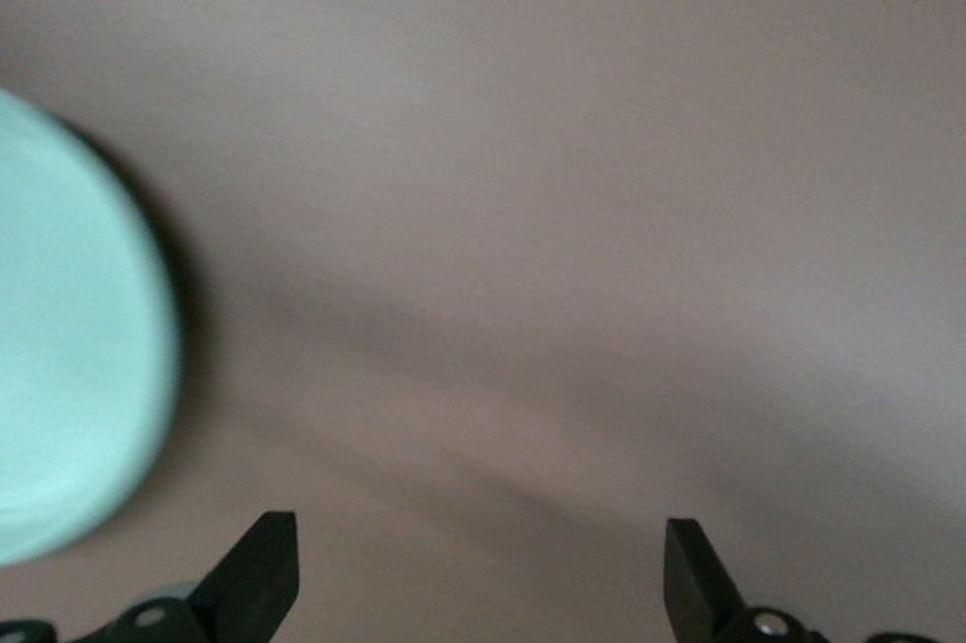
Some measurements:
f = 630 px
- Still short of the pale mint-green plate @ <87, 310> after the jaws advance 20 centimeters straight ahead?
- no
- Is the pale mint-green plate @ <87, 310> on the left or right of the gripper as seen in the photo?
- Left, I think.
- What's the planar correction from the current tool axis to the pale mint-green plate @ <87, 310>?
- Go 17.2 centimeters left and 5.6 centimeters up.
